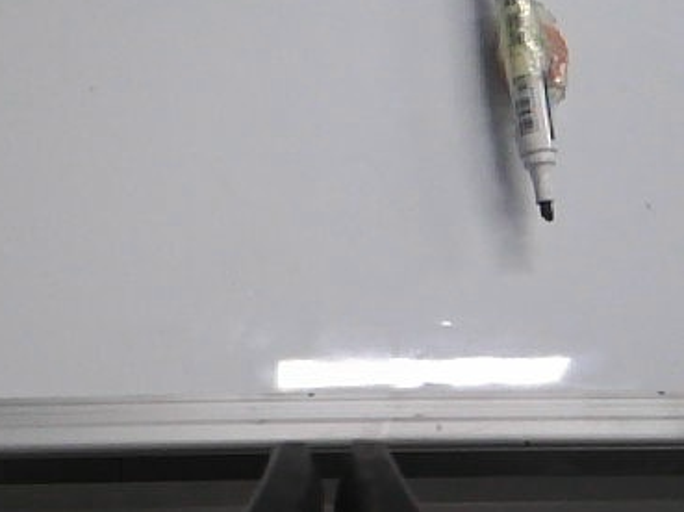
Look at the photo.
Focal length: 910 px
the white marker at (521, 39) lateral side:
right
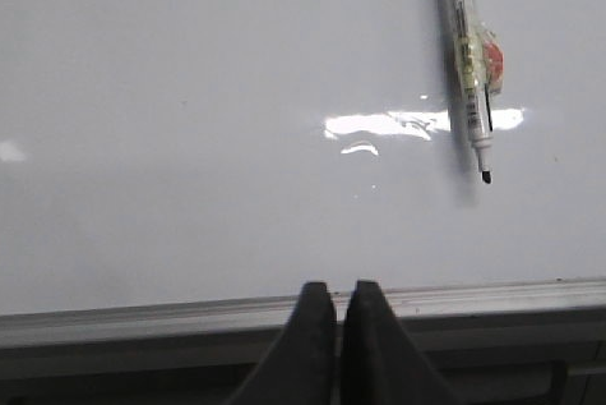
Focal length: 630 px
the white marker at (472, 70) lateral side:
right
